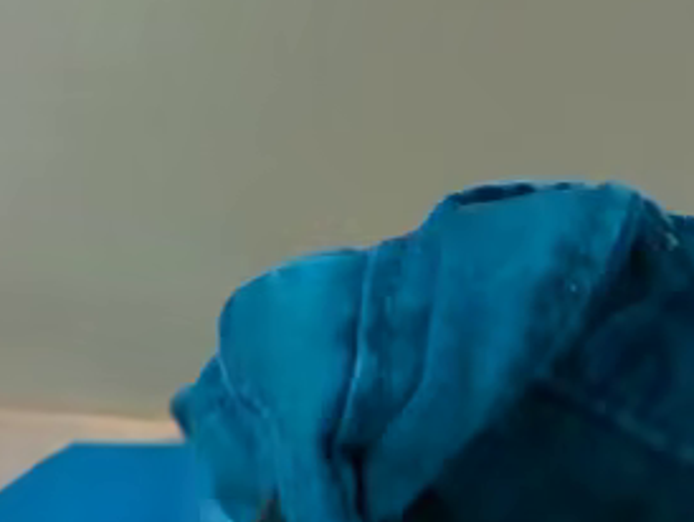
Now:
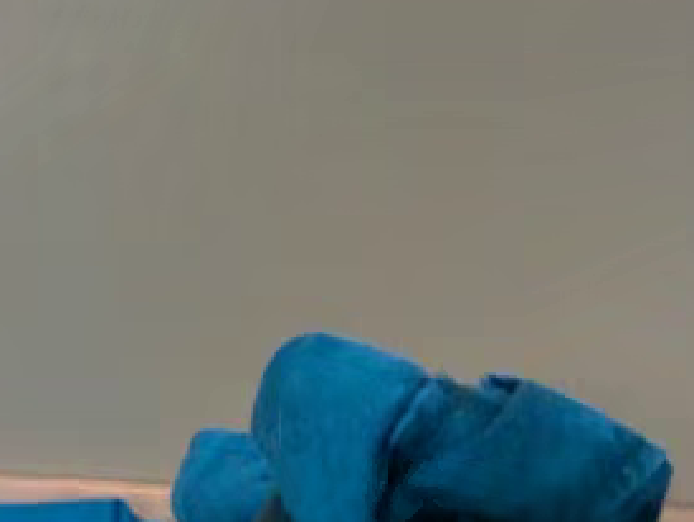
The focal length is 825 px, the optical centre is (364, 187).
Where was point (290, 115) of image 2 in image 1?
[377, 53]
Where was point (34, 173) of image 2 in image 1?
[131, 122]
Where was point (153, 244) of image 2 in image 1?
[249, 191]
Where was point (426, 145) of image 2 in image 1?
[523, 80]
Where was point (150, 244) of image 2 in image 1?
[246, 191]
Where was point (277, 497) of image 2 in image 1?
on the gripper
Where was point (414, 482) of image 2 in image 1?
on the gripper
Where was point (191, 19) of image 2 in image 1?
out of view
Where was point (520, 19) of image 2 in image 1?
out of view
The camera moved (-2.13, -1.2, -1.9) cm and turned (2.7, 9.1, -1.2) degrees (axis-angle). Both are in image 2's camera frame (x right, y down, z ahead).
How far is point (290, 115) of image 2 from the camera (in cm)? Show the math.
Same point in image 1: (377, 53)
Lens distortion: small
With the camera's turn undone = (377, 53) rotated by (-2.7, -9.1, 1.2) degrees = (248, 91)
Shift in x = 248 - 290 = -42 px
Pixels from centre = 248 - 364 = -116 px
Depth = (focal length * move right - pixels from centre * move ahead) / shift = (825 * (-2.13) - (-116) * (-1.9)) / (-42) = (-1757.25 - 220.4) / (-42) = -1977.65 / (-42) = 47.1 cm
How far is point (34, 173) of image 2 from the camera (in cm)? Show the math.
Same point in image 1: (131, 122)
Lens distortion: small
With the camera's turn undone = (131, 122) rotated by (-2.7, -9.1, 1.2) degrees = (-16, 152)
Shift in x = -16 - 34 = -50 px
Pixels from centre = -16 - 364 = -380 px
Depth = (focal length * move right - pixels from centre * move ahead) / shift = (825 * (-2.13) - (-380) * (-1.9)) / (-50) = (-1757.25 - 722) / (-50) = -2479.25 / (-50) = 49.6 cm
